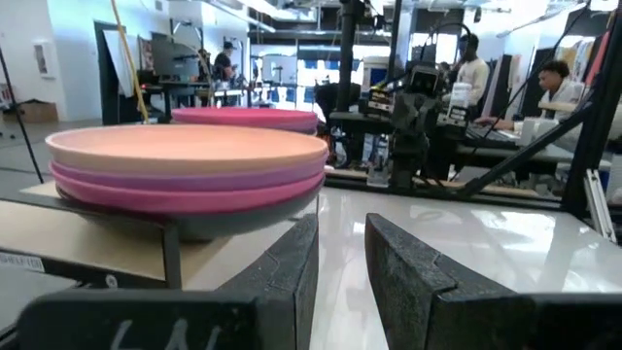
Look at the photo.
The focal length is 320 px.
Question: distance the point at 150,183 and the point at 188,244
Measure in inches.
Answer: 1.9 inches

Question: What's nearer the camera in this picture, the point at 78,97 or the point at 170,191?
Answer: the point at 170,191

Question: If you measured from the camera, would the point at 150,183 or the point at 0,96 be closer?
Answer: the point at 150,183

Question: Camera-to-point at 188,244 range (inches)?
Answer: 7.4 inches

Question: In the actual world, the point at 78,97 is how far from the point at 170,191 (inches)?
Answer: 252.0 inches

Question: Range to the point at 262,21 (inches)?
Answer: 201.2 inches

